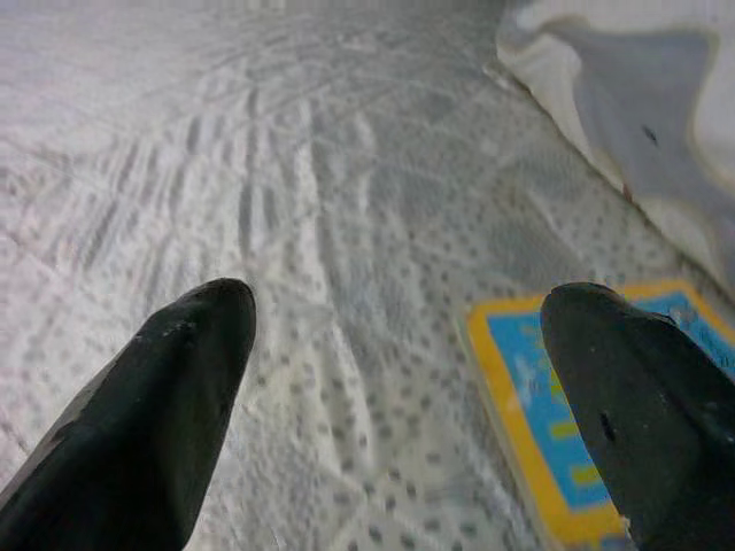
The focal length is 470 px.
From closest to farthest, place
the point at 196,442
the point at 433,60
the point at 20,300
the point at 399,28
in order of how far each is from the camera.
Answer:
the point at 196,442 → the point at 20,300 → the point at 433,60 → the point at 399,28

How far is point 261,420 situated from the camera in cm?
29.7

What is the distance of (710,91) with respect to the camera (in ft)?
1.108

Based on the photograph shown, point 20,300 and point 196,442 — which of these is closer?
point 196,442

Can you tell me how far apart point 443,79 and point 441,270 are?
0.386 metres

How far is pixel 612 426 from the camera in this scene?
77 millimetres

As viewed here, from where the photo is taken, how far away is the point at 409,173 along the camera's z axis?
0.487 metres

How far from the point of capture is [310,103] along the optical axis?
618 millimetres

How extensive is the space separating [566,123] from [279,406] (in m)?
0.414

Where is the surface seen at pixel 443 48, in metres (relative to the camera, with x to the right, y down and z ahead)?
(0.117, -0.358, 0.736)

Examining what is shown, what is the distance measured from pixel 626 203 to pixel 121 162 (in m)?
0.545

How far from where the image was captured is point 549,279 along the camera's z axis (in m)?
0.376

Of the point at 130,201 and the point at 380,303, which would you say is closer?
the point at 380,303

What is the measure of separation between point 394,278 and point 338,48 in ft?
1.763

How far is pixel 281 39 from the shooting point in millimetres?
807

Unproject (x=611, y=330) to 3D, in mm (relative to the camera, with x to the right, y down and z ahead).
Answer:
(41, 9, 78)

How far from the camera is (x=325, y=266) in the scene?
1.288 feet

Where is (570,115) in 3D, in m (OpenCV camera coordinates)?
(0.209, -0.166, 0.484)

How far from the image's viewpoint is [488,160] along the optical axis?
0.505 metres

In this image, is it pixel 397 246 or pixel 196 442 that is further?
pixel 397 246

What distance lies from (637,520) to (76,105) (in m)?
0.801

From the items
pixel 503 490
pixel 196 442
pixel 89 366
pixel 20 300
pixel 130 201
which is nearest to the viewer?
pixel 196 442

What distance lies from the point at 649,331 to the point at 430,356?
0.837 ft
